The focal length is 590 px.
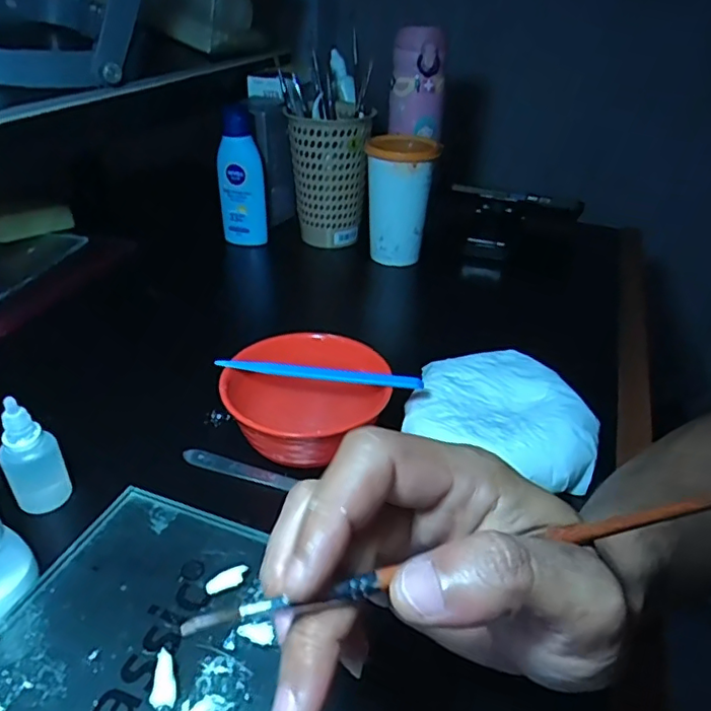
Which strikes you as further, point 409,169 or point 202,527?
point 409,169

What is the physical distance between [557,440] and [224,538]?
20.9cm

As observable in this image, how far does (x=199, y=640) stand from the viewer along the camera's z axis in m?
0.28

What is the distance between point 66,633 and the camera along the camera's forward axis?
282 mm

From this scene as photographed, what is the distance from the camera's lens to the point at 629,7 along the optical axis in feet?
2.10

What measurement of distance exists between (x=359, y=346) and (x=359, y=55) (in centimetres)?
38.3

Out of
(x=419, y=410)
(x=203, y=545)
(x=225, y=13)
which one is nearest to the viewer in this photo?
(x=203, y=545)

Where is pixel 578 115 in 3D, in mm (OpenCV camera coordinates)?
(394, -425, 1040)

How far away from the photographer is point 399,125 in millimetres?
672

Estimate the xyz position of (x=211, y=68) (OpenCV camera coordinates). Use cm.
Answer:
(-16.2, -32.3, 66.3)

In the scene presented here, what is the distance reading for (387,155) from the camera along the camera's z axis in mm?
587

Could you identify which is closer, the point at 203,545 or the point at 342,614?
the point at 342,614

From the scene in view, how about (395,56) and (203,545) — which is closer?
(203,545)

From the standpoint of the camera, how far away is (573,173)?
1268 mm

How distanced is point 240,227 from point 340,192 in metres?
0.12

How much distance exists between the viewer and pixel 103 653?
27.5 centimetres

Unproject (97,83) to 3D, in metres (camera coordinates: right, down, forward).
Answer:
(-0.224, -0.236, 0.513)

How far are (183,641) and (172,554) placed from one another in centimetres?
5.7

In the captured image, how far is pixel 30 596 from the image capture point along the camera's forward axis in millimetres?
301

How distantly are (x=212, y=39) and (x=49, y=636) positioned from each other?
0.63 meters

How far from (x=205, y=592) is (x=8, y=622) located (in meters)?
0.09

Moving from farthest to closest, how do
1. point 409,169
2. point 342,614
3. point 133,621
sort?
1. point 409,169
2. point 133,621
3. point 342,614

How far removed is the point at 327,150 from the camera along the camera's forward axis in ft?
2.04
